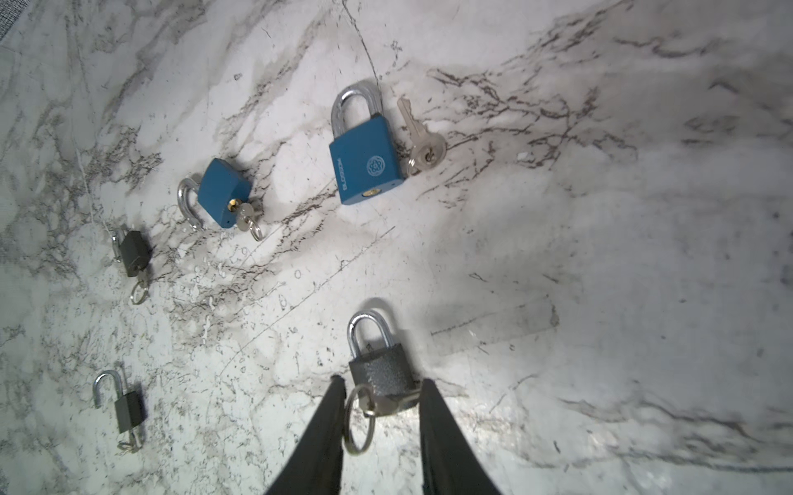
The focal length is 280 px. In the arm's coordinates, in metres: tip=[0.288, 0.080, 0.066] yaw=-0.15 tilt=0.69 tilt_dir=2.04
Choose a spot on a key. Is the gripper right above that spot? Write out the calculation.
Key: pixel (428, 152)
Spot straight below the gripper: (428, 348)
Gap right in the picture ~ 0.003 m
Gap up in the picture ~ 0.095 m
Picture right, in the arm's axes = (cos(yaw), sin(yaw)) = (cos(-0.15), sin(-0.15)) = (0.989, -0.149)
Picture up, in the arm's axes = (-sin(yaw), cos(yaw)) = (0.149, 0.989)
Move = gap right * picture right + gap up * picture up = 0.003 * (0.989, -0.149) + 0.095 * (0.149, 0.989) = (0.017, 0.094) m
Target = tip + move = (0.288, 0.080) + (0.017, 0.094) = (0.305, 0.174) m
Length of the move = sqrt(0.017**2 + 0.094**2) = 0.096 m
Lined up (within 0.02 m)? 0.096 >= 0.02, so no
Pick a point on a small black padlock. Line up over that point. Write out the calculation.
Small black padlock: pixel (381, 368)
Spot straight below the gripper: (428, 348)
Gap right in the picture ~ -0.022 m
Gap up in the picture ~ -0.009 m
Picture right, in the arm's axes = (cos(yaw), sin(yaw)) = (cos(-0.15), sin(-0.15)) = (0.989, -0.149)
Picture up, in the arm's axes = (-sin(yaw), cos(yaw)) = (0.149, 0.989)
Move = gap right * picture right + gap up * picture up = -0.022 * (0.989, -0.149) + (-0.009) * (0.149, 0.989) = (-0.023, -0.006) m
Target = tip + move = (0.288, 0.080) + (-0.023, -0.006) = (0.265, 0.074) m
Length of the move = sqrt((-0.023)**2 + (-0.006)**2) = 0.024 m
Lined up to begin with (within 0.02 m)? 0.024 >= 0.02, so no
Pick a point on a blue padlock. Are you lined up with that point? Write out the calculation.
Blue padlock: pixel (362, 147)
Spot straight below the gripper: (428, 348)
Gap right in the picture ~ -0.030 m
Gap up in the picture ~ 0.100 m
Picture right, in the arm's axes = (cos(yaw), sin(yaw)) = (cos(-0.15), sin(-0.15)) = (0.989, -0.149)
Picture up, in the arm's axes = (-sin(yaw), cos(yaw)) = (0.149, 0.989)
Move = gap right * picture right + gap up * picture up = -0.030 * (0.989, -0.149) + 0.100 * (0.149, 0.989) = (-0.015, 0.103) m
Target = tip + move = (0.288, 0.080) + (-0.015, 0.103) = (0.273, 0.183) m
Length of the move = sqrt((-0.015)**2 + 0.103**2) = 0.104 m
Lined up (within 0.02 m)? 0.104 >= 0.02, so no
